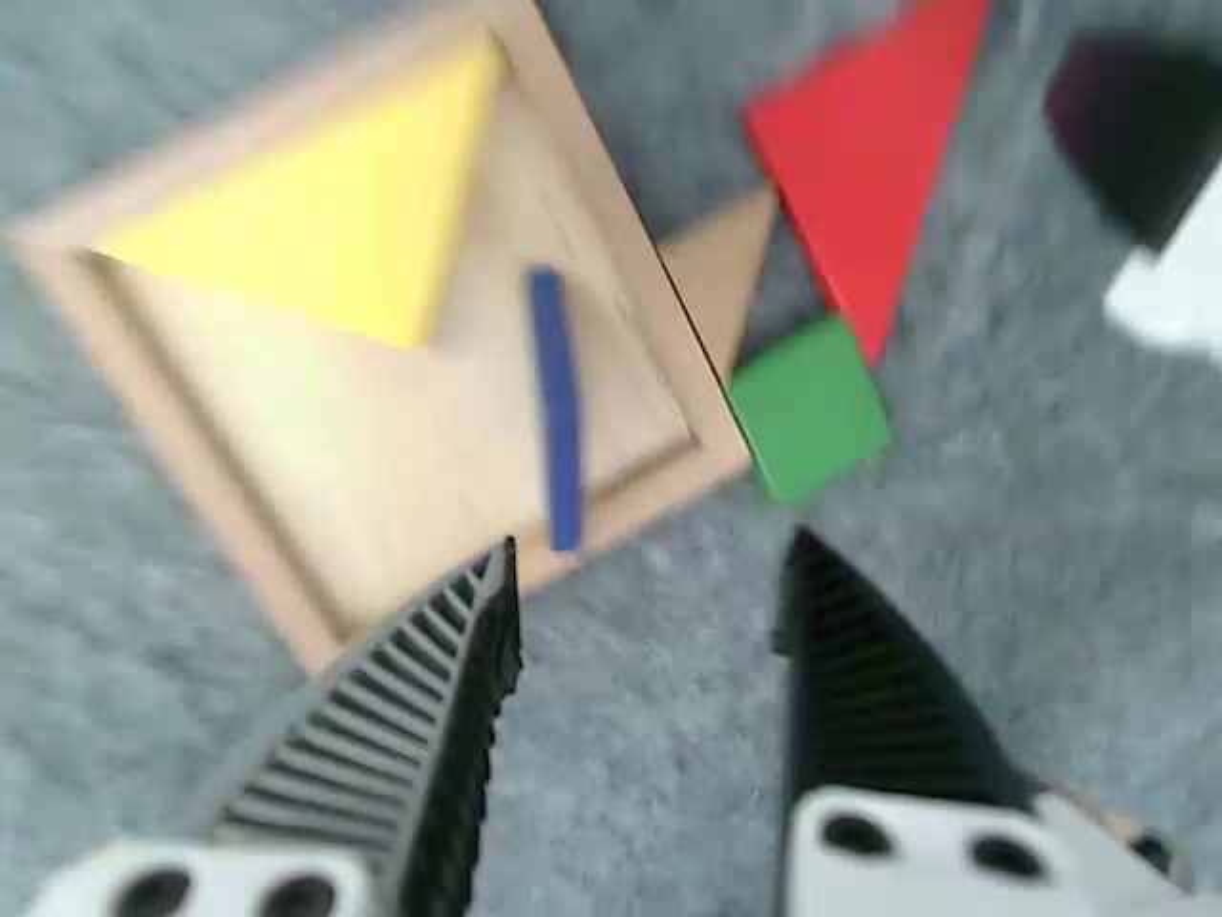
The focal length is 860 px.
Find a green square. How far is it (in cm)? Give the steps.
Position in the image: (806, 405)
Endpoints: (776, 342), (837, 474)
Size in pixels = sqrt((837 - 776)^2 + (474 - 342)^2) = 145 px
Physical size: about 3.8 cm
Depth = focal length * physical size / size in pixels = 860 * 3.8 / 145 = 22.5 cm
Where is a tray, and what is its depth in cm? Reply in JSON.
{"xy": [621, 237], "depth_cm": 20.8}
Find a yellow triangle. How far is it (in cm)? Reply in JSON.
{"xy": [335, 213], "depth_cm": 19.0}
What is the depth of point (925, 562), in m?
0.233
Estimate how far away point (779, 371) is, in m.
0.216
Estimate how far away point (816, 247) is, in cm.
20.9
